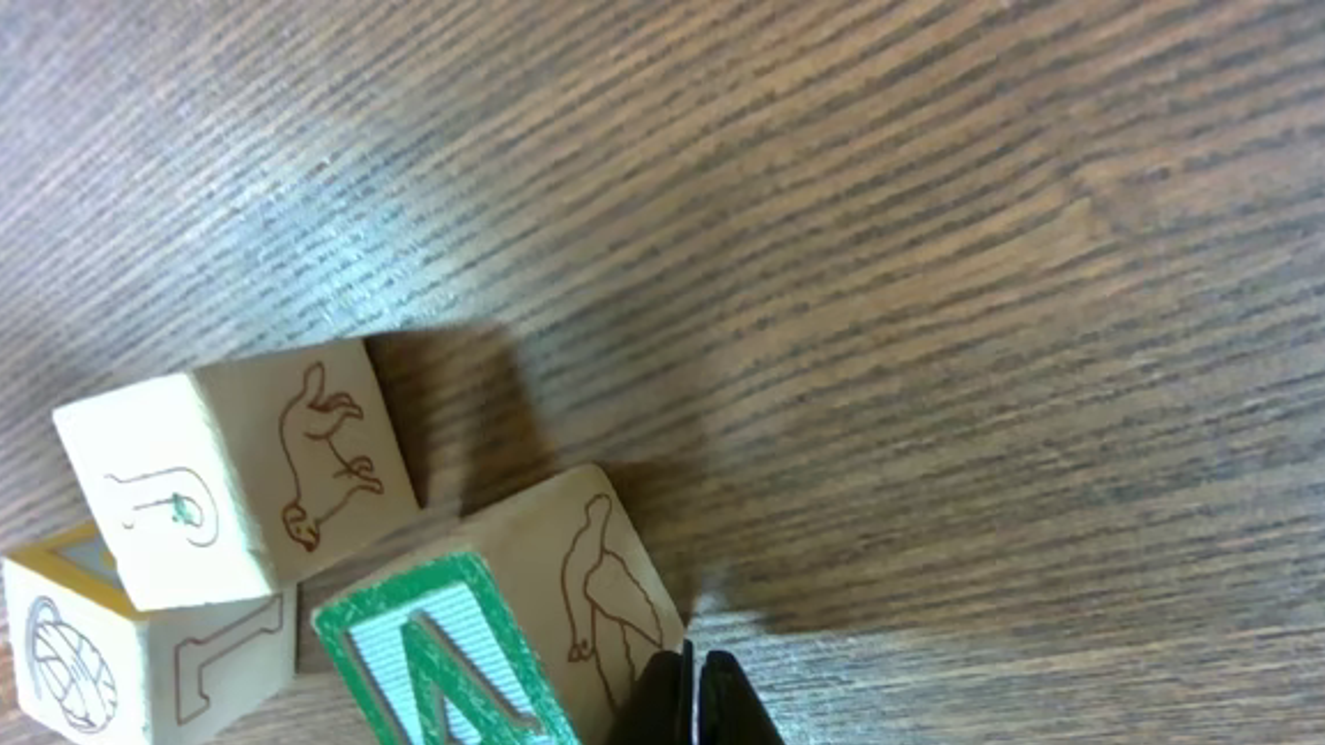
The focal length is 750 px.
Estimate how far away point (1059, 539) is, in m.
0.09
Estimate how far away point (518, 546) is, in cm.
8.7
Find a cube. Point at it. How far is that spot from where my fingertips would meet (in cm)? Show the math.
Where the fingertips would meet: pixel (692, 686), depth ≈ 9.5 cm
Cube: pixel (233, 456), depth ≈ 9.2 cm
Ahead = object depth - fingertip depth = 9.2 - 9.5 = -0.3 cm
Right of the fingertips ≈ -5.7 cm
Down from the fingertips ≈ -2.9 cm
Straight-line distance = sqrt(ahead^2 + right^2 + down^2) = sqrt((-0.3)^2 + (-5.7)^2 + (-2.9)^2) = 6.4 cm
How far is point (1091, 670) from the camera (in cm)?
9.1
